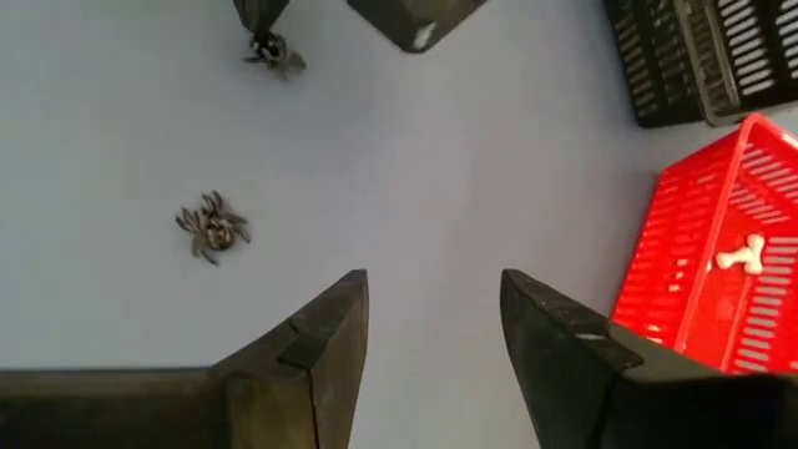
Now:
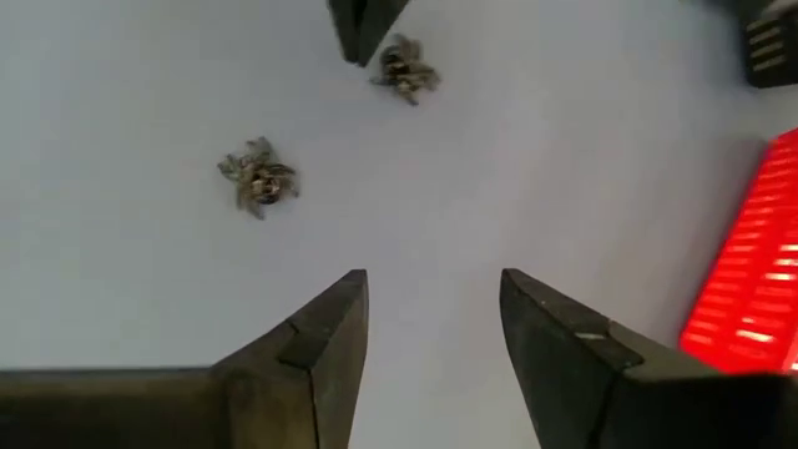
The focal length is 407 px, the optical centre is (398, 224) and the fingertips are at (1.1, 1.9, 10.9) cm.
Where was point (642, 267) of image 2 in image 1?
[565, 282]
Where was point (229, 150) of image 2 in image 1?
[185, 204]
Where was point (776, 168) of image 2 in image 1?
[666, 195]
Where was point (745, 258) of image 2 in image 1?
[647, 270]
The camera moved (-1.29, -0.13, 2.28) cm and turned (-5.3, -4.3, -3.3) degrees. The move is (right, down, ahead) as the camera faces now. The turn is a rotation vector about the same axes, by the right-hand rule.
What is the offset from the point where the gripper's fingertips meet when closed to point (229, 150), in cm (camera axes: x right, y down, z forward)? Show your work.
Match in image 1: (185, 204)
Lens distortion: small
With the camera's turn undone = (185, 204) rotated by (5.3, 4.3, 3.3) degrees = (223, 156)
Parallax in x = 223 - 229 = -6 px, too small to triangulate
Depth by eye ~ 17.1 cm
Right of the camera = (x - centre x) * depth / focal length = (229 - 398) * 17.1 / 407 = -7.1 cm
Down from the camera = (y - centre y) * depth / focal length = (150 - 224) * 17.1 / 407 = -3.1 cm
Offset = (right, down, depth) - fingertips = (-7.1, -3.1, 17.1) - (1.1, 1.9, 10.9) = (-8.2, -5.0, 6.2) cm
Between the fingers? no
